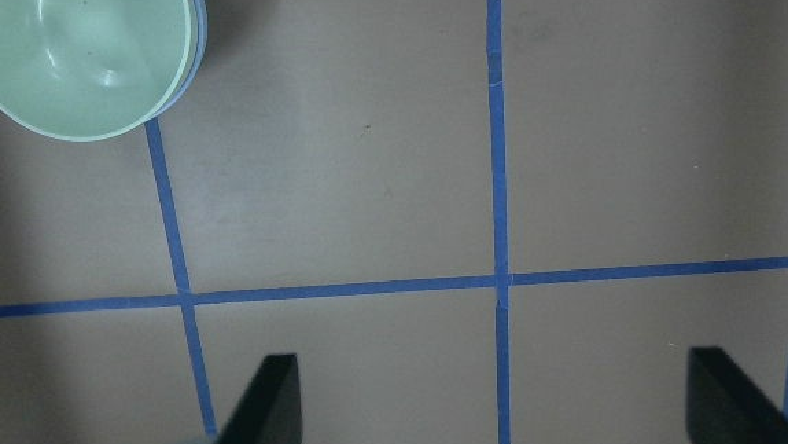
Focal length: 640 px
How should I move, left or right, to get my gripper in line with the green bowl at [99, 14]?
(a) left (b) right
(a)
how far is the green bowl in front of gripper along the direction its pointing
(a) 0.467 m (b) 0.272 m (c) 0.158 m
(b)
